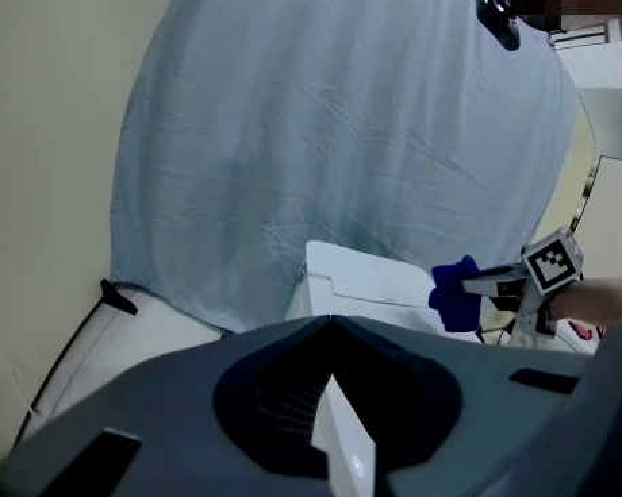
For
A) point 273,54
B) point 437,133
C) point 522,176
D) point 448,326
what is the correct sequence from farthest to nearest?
point 522,176
point 437,133
point 273,54
point 448,326

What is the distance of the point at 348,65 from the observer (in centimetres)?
40.6

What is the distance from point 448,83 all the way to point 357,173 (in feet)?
1.39

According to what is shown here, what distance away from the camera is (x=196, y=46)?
37.5cm

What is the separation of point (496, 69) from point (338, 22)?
0.60 meters

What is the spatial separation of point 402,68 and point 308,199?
48.0 cm

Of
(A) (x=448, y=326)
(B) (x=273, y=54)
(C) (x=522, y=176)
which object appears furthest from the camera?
(C) (x=522, y=176)

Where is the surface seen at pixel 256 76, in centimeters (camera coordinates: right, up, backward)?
(-16.3, 45.2, -42.4)

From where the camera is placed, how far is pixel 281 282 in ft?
2.29

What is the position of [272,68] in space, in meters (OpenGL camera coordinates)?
(-0.119, 0.472, -0.414)

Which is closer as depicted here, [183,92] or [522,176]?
[183,92]

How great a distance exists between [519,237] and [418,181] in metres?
0.73

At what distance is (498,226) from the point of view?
64.6 cm

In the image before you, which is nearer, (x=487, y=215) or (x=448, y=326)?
(x=448, y=326)

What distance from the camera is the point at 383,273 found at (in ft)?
1.63

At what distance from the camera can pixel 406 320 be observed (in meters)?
0.37

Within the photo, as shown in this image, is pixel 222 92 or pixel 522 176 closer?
pixel 222 92

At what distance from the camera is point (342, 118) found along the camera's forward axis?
474mm

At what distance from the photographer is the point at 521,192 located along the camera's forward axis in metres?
0.58

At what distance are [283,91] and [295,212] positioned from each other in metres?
0.34

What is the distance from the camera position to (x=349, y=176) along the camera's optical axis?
546 mm

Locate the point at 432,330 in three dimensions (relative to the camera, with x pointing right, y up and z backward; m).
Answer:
(0.233, -0.172, -0.363)

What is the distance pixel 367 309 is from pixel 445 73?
70.6 centimetres
